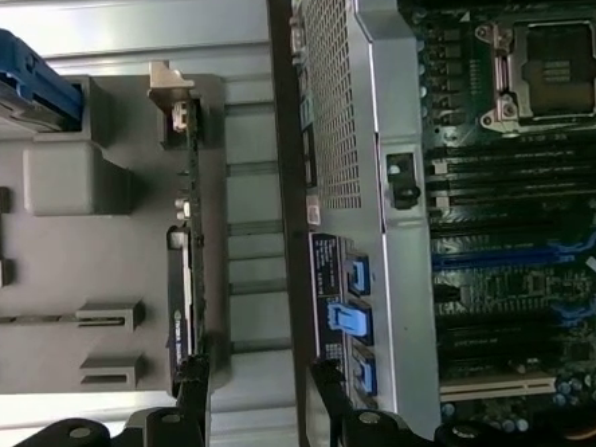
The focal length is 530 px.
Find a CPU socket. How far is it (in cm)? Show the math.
Pixel: (557, 61)
Opposite edges: (552, 14), (560, 131)
Size in pixels = sqrt((560 - 552)**2 + (131 - 14)**2) = 117 px
Actual size ~ 7.4 cm
Distance from the camera = focal length * actual size / size in pixels = 530 * 7.4 / 117 = 33.5 cm
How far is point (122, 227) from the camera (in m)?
0.347
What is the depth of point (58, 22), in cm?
34.9
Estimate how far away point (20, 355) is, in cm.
34.7
